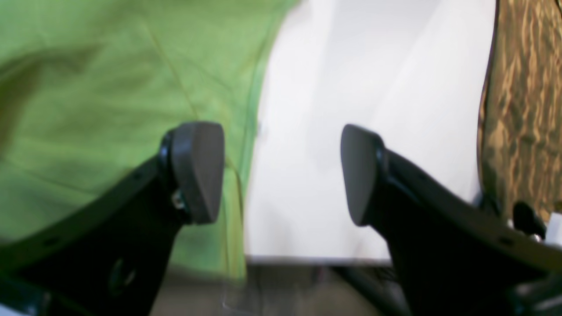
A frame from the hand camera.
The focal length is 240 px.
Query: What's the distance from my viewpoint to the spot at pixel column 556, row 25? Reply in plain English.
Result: The distance from the camera to the spot at pixel column 556, row 25 is 44.2 centimetres.
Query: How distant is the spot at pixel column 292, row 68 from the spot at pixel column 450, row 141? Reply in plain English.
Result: distance from the spot at pixel column 450, row 141 to the spot at pixel column 292, row 68 is roughly 25.1 centimetres
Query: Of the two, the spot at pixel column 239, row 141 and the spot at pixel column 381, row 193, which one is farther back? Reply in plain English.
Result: Of the pair the spot at pixel column 239, row 141 and the spot at pixel column 381, row 193, the one farther out is the spot at pixel column 239, row 141.
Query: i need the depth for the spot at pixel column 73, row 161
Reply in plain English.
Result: The camera sees the spot at pixel column 73, row 161 at a depth of 14.9 centimetres.
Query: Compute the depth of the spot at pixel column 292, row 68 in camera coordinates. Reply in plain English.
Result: The distance from the camera to the spot at pixel column 292, row 68 is 21.0 centimetres.
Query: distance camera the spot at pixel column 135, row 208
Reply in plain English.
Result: The distance from the camera to the spot at pixel column 135, row 208 is 6.7 centimetres.
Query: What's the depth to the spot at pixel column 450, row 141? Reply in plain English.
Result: The camera's distance to the spot at pixel column 450, row 141 comes out to 32.2 centimetres.
